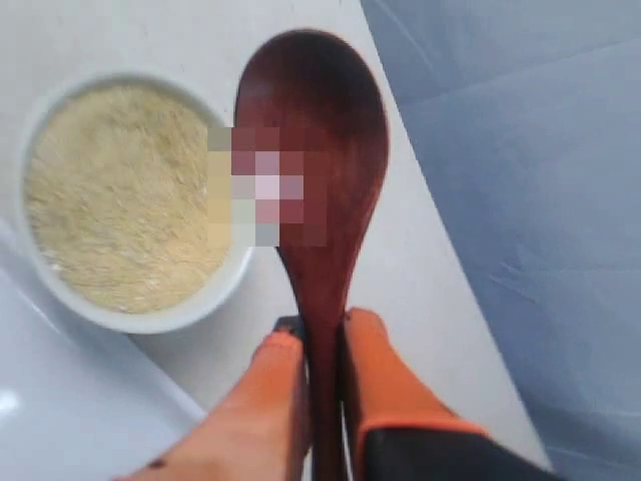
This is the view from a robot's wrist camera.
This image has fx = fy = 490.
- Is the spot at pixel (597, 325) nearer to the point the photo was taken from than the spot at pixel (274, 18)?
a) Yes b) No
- b
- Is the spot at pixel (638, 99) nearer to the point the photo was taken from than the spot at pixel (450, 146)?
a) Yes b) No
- a
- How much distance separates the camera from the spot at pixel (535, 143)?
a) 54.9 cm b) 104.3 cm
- a
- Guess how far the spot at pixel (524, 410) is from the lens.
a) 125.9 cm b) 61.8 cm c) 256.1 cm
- b
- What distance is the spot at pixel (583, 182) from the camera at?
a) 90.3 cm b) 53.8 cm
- b
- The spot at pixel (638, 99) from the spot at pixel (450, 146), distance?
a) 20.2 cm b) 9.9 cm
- a
